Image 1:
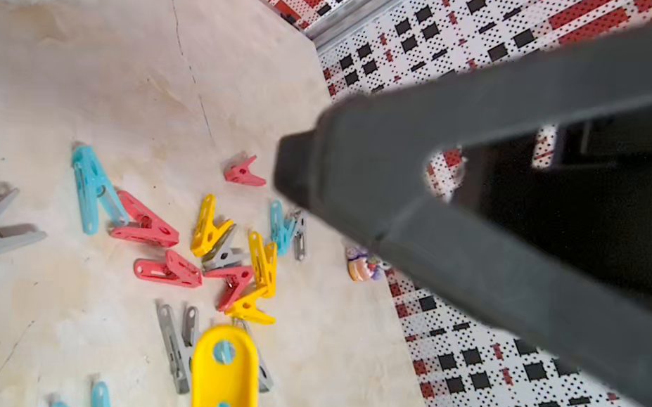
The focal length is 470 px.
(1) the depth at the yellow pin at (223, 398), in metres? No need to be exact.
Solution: 0.08
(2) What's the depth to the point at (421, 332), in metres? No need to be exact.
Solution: 0.75
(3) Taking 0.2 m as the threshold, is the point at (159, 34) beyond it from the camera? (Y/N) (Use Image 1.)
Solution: Y
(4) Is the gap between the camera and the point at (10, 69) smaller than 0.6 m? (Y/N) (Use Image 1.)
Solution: Y
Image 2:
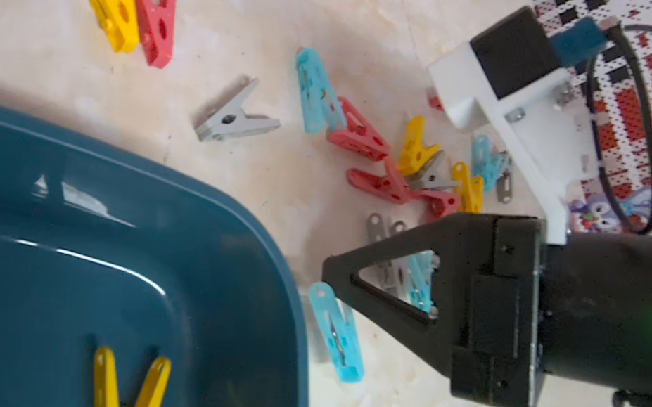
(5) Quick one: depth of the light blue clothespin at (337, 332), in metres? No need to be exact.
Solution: 0.27
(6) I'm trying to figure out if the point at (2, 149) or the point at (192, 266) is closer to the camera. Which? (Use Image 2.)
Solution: point at (2, 149)
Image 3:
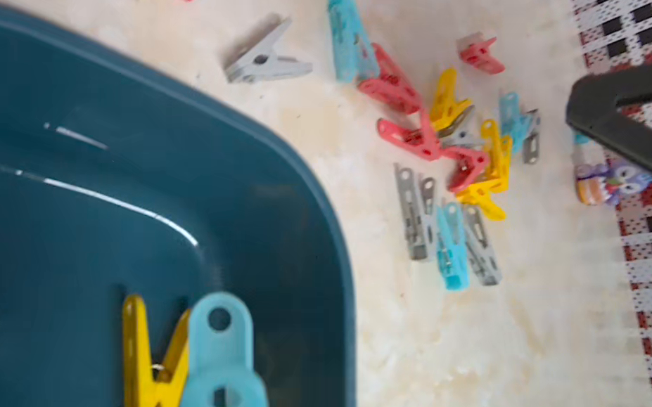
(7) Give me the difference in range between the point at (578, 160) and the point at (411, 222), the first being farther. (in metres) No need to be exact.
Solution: 0.28
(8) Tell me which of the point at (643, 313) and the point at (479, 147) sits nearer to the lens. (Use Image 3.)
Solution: point at (479, 147)
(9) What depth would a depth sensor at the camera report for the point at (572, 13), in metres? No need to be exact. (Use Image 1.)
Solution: 0.72
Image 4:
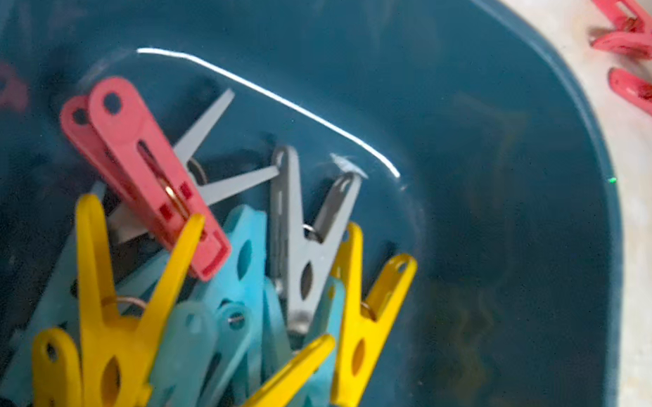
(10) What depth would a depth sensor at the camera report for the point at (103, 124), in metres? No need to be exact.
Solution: 0.10
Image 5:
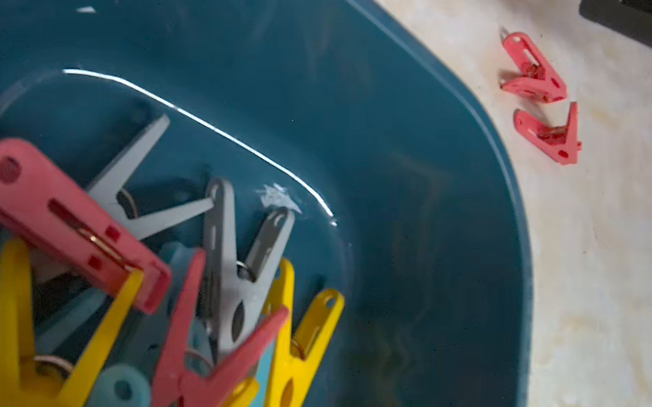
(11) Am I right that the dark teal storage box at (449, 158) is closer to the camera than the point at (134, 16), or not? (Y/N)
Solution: N
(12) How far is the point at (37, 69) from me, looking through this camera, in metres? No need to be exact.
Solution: 0.11
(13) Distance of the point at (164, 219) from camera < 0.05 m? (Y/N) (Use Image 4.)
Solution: N
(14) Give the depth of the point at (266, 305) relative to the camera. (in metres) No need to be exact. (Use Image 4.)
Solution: 0.14
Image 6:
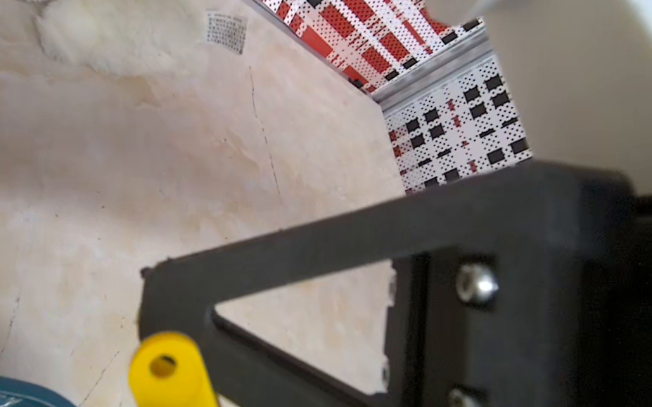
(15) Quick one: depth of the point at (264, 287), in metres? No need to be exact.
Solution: 0.09
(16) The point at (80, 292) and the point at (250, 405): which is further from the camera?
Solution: point at (80, 292)
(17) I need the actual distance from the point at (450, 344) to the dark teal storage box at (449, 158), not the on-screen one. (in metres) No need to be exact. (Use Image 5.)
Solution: 0.05
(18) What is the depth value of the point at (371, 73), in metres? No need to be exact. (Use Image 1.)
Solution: 0.83
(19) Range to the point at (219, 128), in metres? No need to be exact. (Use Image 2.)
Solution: 0.24
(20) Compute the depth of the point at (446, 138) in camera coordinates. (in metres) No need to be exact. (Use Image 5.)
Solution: 0.15
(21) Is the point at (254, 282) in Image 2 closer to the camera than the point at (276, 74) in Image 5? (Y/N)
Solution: N
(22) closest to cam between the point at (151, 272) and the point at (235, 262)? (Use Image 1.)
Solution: point at (151, 272)
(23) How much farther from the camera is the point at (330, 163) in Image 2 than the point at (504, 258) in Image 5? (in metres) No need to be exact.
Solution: 0.17
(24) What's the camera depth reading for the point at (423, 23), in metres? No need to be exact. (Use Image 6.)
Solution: 0.79
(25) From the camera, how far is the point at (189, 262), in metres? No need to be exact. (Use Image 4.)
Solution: 0.11
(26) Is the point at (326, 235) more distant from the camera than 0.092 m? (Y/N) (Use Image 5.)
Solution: Y
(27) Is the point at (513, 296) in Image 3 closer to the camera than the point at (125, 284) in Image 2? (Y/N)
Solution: N
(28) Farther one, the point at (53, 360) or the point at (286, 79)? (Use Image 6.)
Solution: point at (286, 79)
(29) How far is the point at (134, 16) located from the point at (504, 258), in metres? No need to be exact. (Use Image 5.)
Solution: 0.12
